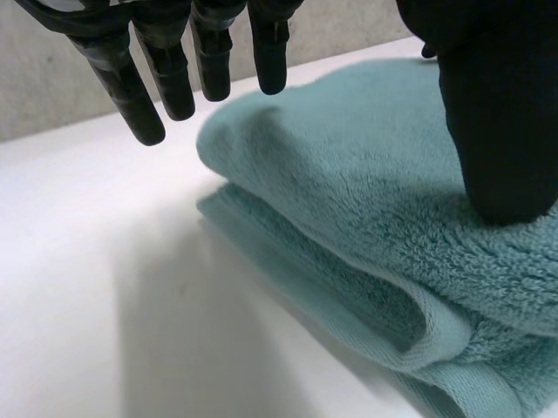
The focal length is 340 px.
Which has more distance from the camera: point (172, 156) or point (127, 388)? Answer in JSON.
Answer: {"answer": "point (172, 156)"}
Which has more distance from the camera: point (117, 308) or point (83, 78)? Answer in JSON.
Answer: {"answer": "point (83, 78)"}
Which has more distance from the camera: point (68, 210) or point (185, 283)? Answer in JSON.
Answer: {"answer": "point (68, 210)"}
So how far away from us is point (146, 243) in this picture, in m? Answer in JSON.
Answer: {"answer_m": 0.288}
Find the distance between point (172, 156) and point (117, 308). (in m) Answer in JSON.
Answer: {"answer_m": 0.232}
